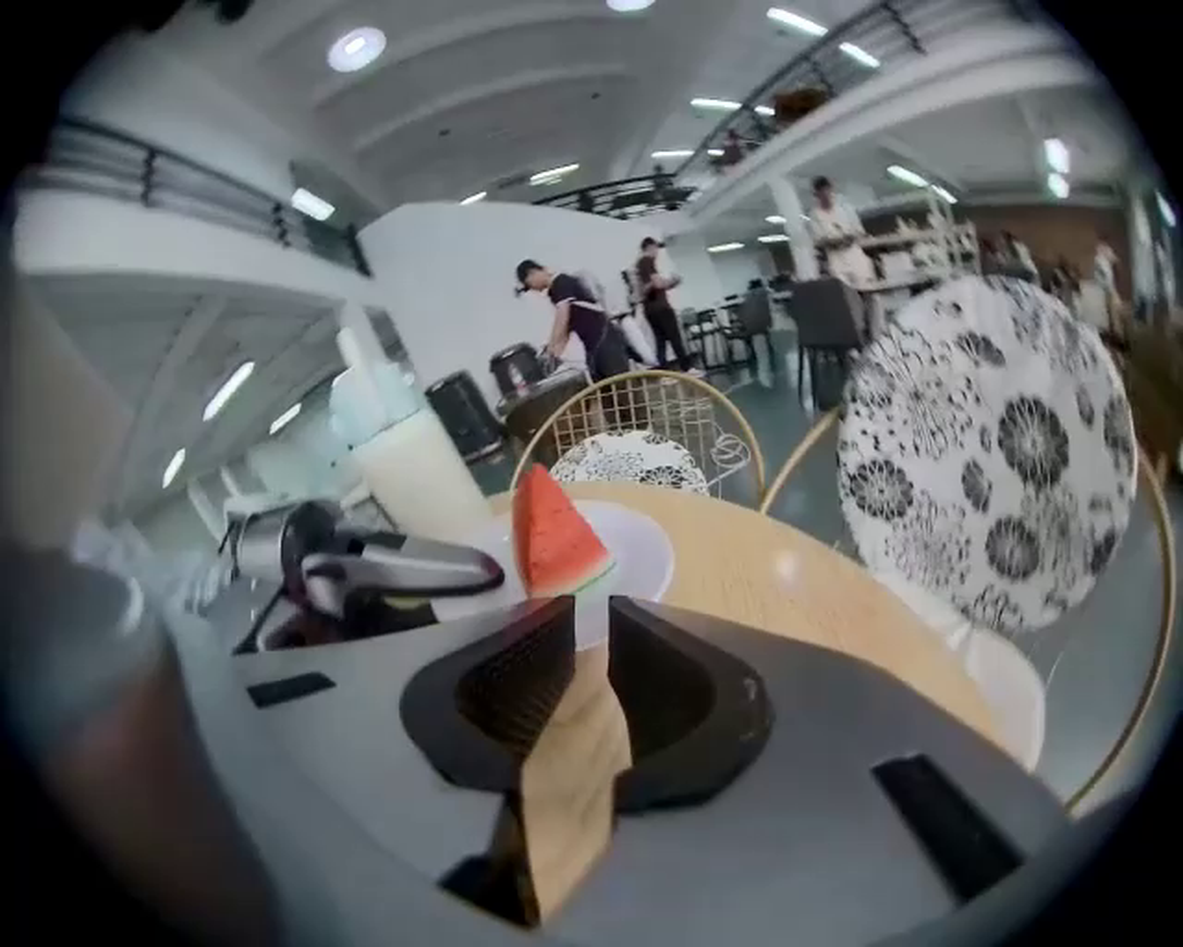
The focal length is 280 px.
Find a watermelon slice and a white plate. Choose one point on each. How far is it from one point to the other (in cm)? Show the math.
Watermelon slice: pixel (561, 553), depth ≈ 15.2 cm
White plate: pixel (638, 544), depth ≈ 17.1 cm
Offset in the image plane ≈ 4.7 cm
Depth offset = 17.1 - 15.2 = 1.9 cm
Straight-line distance = sqrt(offset in the image plane^2 + depth offset^2) = sqrt(4.7^2 + 1.9^2) = 5.1 cm
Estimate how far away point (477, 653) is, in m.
0.061
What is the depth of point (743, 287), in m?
4.087
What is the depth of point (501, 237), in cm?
296.1
